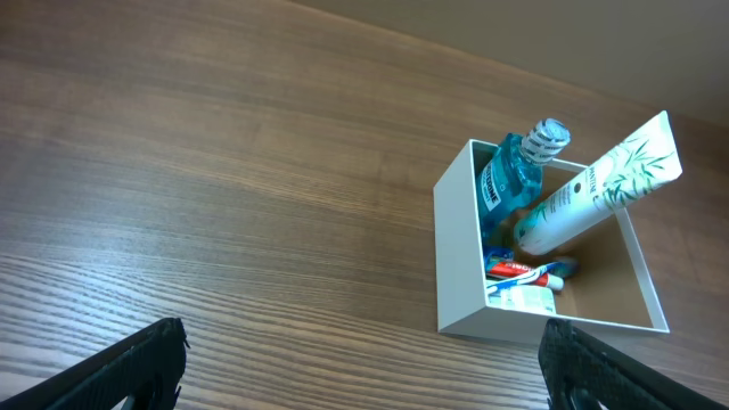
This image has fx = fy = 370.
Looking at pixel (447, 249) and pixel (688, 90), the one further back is pixel (688, 90).
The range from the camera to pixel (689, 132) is 27.9 inches.
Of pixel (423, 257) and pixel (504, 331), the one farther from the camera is pixel (423, 257).
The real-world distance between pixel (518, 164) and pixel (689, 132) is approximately 23.9 inches.
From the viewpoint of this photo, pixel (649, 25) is 23.2 inches away.
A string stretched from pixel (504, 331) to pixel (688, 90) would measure 26.0 inches.
